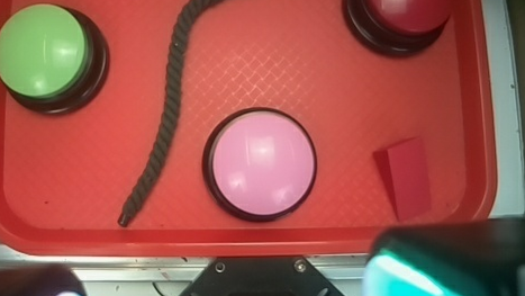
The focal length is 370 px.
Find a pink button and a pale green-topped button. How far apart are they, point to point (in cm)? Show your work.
Pink button: pixel (260, 164), depth: about 25.9 cm
Pale green-topped button: pixel (47, 53), depth: about 26.6 cm
Offset in the image plane: about 17.4 cm
Depth offset = 26.6 - 25.9 = 0.7 cm
Straight-line distance = sqrt(offset in the image plane^2 + depth offset^2) = sqrt(17.4^2 + 0.7^2) = 17.4 cm
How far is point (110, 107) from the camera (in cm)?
29.6
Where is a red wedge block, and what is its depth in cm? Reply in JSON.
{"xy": [405, 177], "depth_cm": 28.1}
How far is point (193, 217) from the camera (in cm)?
29.0
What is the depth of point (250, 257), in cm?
28.0
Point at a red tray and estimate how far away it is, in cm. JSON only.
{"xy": [227, 230], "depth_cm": 28.9}
